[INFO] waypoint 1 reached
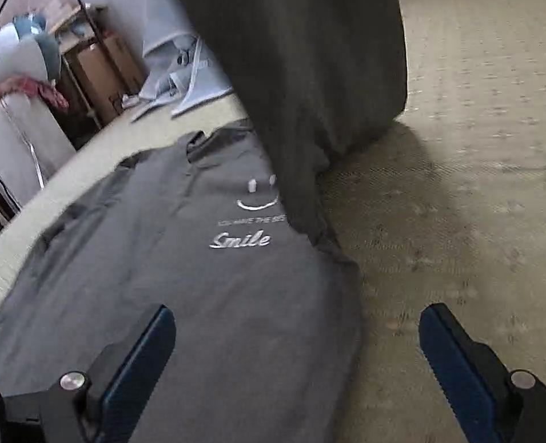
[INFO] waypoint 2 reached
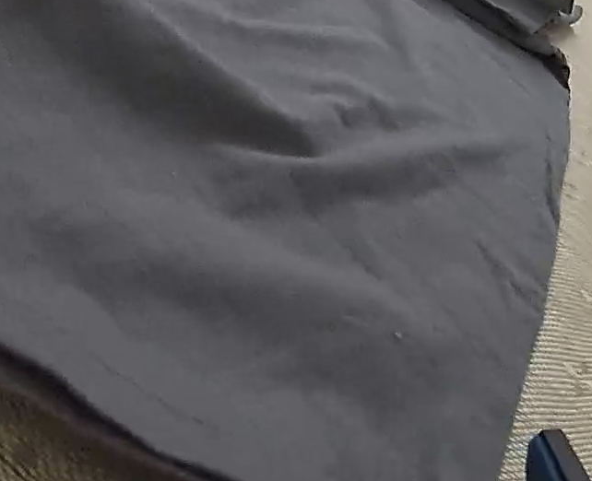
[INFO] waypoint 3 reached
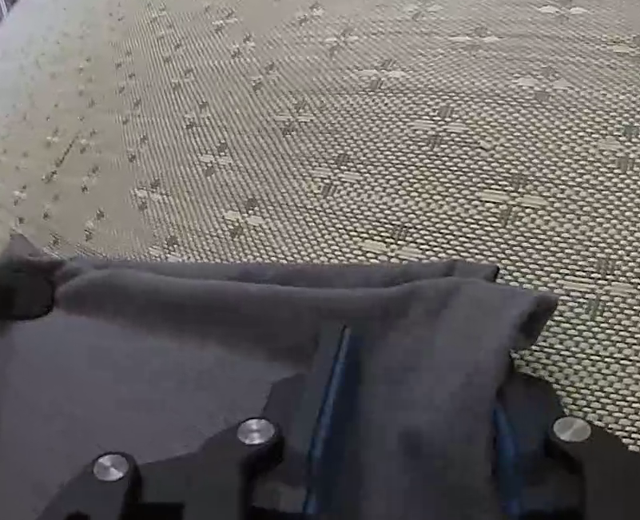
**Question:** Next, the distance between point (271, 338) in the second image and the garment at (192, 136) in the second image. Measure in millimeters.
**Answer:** ~69 millimetres.

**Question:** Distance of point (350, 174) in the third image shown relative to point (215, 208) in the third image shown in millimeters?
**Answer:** ~58 millimetres.

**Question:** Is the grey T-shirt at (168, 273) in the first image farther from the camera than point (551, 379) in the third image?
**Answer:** Yes.

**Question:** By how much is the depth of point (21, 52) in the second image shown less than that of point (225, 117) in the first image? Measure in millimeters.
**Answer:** 331 millimetres.

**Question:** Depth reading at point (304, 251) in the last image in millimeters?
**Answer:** ~163 millimetres.

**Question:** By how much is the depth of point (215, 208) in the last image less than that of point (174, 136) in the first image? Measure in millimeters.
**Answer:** 349 millimetres.

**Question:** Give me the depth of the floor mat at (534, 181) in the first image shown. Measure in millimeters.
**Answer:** ~179 millimetres.

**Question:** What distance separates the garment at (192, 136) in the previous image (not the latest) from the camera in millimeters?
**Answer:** ~173 millimetres.

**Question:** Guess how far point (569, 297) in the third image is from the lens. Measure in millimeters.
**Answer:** ~117 millimetres.

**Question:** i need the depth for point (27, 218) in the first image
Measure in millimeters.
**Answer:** ~663 millimetres.

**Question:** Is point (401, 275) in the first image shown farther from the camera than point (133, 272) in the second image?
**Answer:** Yes.

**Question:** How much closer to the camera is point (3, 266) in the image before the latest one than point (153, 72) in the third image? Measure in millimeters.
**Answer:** 148 millimetres.

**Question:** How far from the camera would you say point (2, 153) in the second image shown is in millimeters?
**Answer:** ~142 millimetres.

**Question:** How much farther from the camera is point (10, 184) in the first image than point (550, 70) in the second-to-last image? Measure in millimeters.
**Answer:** 692 millimetres.

